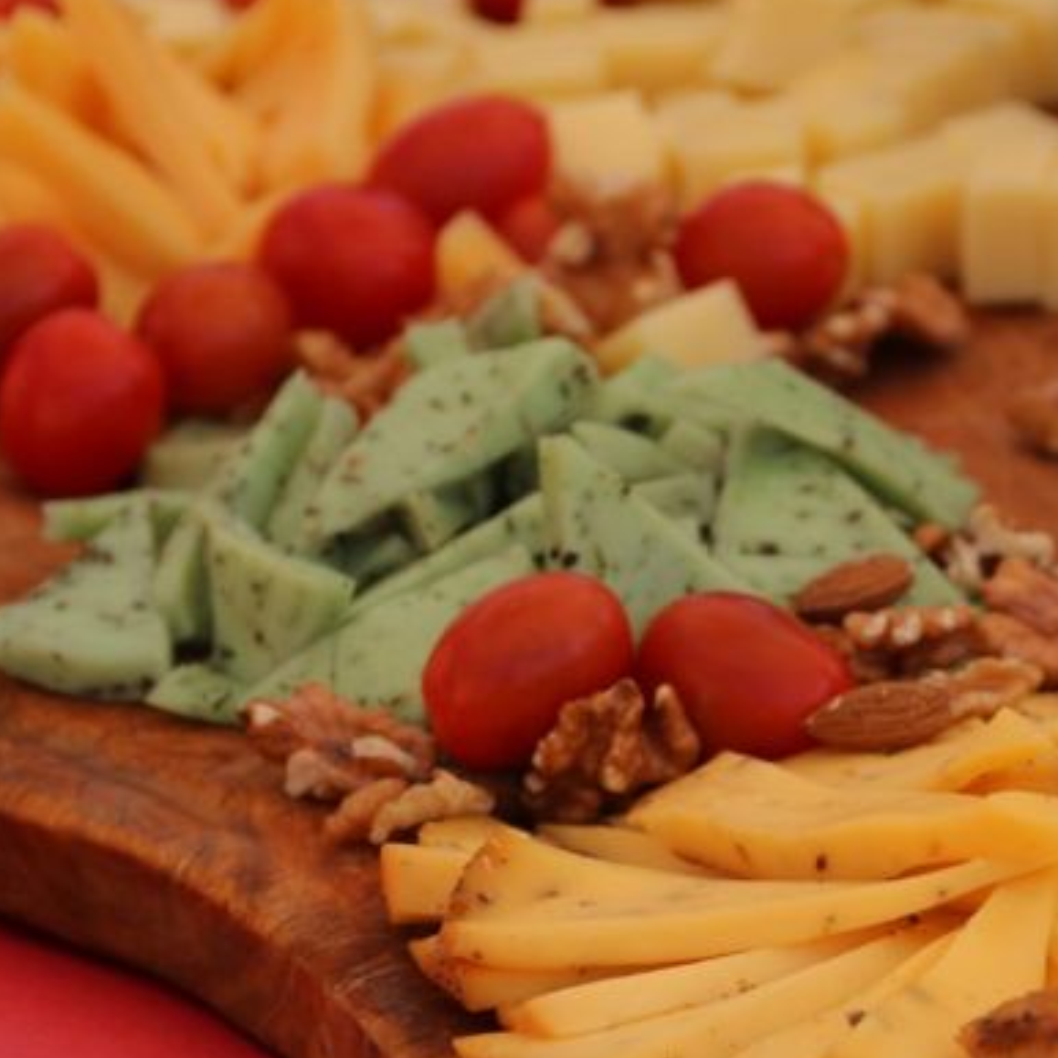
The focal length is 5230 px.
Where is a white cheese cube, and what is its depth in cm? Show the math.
Pixel: (689, 333)
Edges: (596, 349), (755, 322)
Apparent span = sqrt((755 - 596)**2 + (349 - 322)**2) = 161 px
Real span ~ 2.6 cm
Depth = focal length * real span / apparent span = 5230 * 2.6 / 161 = 84.5 cm
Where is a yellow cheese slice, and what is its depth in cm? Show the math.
Pixel: (661, 908)
Edges: (448, 919), (1018, 870)
Apparent span = sqrt((1018 - 448)**2 + (919 - 870)**2) = 572 px
Real span ~ 7.2 cm
Depth = focal length * real span / apparent span = 5230 * 7.2 / 572 = 65.8 cm
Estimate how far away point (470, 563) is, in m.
0.758
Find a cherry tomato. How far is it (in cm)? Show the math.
Pixel: (741, 670)
Edges: (645, 629), (826, 703)
Apparent span = sqrt((826 - 645)**2 + (703 - 629)**2) = 196 px
Real span ~ 2.7 cm
Depth = focal length * real span / apparent span = 5230 * 2.7 / 196 = 72.0 cm
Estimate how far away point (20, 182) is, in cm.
89.4
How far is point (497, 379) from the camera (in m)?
0.779
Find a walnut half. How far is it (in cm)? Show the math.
Pixel: (609, 752)
Edges: (524, 798), (683, 711)
Apparent span = sqrt((683 - 524)**2 + (798 - 711)**2) = 181 px
Real span ~ 2.4 cm
Depth = focal length * real span / apparent span = 5230 * 2.4 / 181 = 69.3 cm
